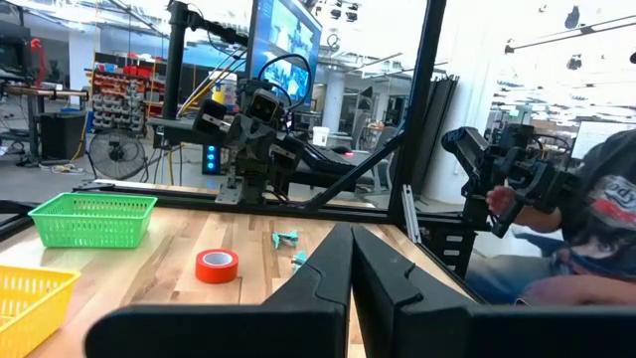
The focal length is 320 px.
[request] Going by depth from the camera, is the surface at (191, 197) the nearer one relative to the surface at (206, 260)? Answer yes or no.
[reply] no
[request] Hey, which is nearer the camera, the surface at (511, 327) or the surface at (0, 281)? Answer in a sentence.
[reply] Between the surface at (511, 327) and the surface at (0, 281), the one more in the foreground is the surface at (511, 327).
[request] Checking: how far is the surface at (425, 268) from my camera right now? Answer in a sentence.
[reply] Looking through the camera, the surface at (425, 268) is about 59.2 centimetres away.
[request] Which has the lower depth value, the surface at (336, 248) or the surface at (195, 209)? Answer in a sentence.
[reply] Measured from the camera, the closer of the surface at (336, 248) and the surface at (195, 209) is the surface at (336, 248).
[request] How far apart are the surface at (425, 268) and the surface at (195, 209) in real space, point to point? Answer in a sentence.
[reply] The surface at (425, 268) and the surface at (195, 209) are 48.8 centimetres apart.
